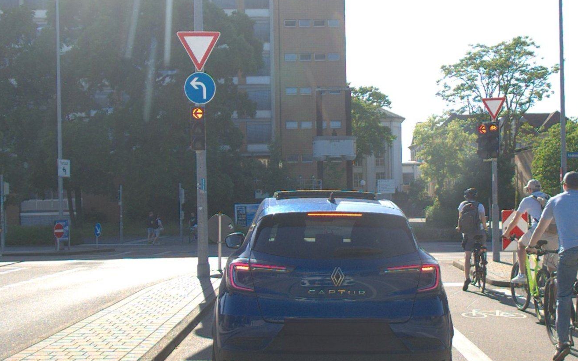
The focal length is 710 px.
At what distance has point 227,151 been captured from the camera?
212 ft

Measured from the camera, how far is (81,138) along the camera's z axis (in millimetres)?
49080

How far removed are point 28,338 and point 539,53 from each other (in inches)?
2559

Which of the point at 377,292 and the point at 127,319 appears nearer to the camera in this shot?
the point at 377,292

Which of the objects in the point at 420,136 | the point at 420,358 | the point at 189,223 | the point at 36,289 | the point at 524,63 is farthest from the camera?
the point at 420,136

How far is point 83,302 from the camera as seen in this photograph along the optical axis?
11.4 metres

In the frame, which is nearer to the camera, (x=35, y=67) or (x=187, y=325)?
(x=187, y=325)

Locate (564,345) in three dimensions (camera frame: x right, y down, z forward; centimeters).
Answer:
(270, 154, 679)

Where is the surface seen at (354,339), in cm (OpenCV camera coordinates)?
(46, 106, 495)

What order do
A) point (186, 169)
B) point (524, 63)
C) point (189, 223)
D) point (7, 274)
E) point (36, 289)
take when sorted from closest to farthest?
point (36, 289)
point (7, 274)
point (189, 223)
point (186, 169)
point (524, 63)

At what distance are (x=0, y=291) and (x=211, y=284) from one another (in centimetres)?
467

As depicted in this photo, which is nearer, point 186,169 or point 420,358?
point 420,358

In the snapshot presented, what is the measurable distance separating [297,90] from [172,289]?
69.4 metres

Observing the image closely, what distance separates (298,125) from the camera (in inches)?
3145

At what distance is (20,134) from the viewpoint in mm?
50857

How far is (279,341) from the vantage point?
4.84 metres

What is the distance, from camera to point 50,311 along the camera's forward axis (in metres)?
10.5

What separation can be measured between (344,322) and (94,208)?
213ft

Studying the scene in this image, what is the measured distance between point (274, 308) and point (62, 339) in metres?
3.62

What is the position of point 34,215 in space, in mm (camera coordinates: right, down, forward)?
(-23587, 3147, 67405)

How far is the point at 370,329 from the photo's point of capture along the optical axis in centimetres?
484

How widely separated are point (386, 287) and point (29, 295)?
382 inches

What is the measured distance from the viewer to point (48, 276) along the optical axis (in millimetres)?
17271
